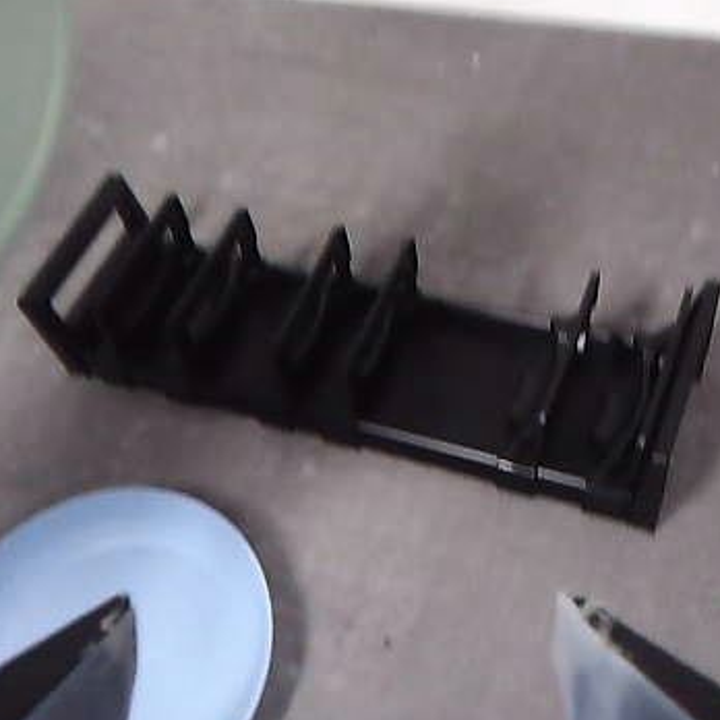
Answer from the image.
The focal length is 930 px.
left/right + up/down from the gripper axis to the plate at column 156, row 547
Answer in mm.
123 millimeters left; 189 millimeters down
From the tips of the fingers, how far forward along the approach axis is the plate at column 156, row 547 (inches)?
Around 15.0 inches
